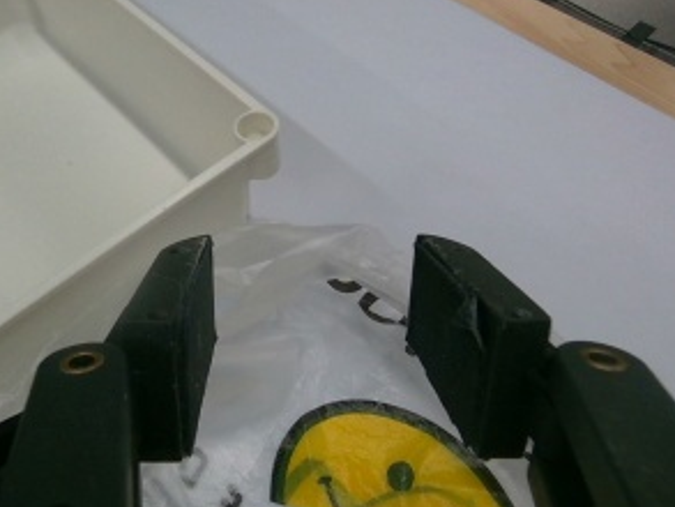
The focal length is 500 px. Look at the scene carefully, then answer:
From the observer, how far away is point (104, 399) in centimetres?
6.1

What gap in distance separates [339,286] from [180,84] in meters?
0.130

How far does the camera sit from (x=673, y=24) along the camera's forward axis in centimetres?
134.8

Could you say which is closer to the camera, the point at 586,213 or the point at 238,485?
the point at 238,485

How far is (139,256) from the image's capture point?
0.631 ft

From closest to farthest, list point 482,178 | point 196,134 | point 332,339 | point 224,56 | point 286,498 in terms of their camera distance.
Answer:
point 286,498
point 332,339
point 196,134
point 482,178
point 224,56

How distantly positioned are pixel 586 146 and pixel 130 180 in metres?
0.271

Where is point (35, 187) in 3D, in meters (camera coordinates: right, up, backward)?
(-0.182, 0.040, -0.284)

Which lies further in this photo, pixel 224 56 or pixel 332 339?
pixel 224 56

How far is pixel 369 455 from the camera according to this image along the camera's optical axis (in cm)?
21.7

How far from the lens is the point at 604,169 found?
302 millimetres

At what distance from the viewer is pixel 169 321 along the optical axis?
0.073 metres

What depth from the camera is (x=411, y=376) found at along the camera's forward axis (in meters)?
0.235

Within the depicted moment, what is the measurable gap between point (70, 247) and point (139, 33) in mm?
121

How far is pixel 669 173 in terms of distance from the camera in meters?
0.301

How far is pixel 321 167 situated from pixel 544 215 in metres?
0.127

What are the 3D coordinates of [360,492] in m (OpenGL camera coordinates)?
(0.009, -0.099, -0.209)

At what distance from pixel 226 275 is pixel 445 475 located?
0.128m

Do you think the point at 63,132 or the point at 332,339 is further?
the point at 63,132

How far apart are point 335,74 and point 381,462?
24.7 cm

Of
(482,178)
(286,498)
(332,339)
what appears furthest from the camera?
(482,178)

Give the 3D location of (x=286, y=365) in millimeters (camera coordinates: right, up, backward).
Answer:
(-24, -53, -234)

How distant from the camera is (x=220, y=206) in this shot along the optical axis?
214 millimetres
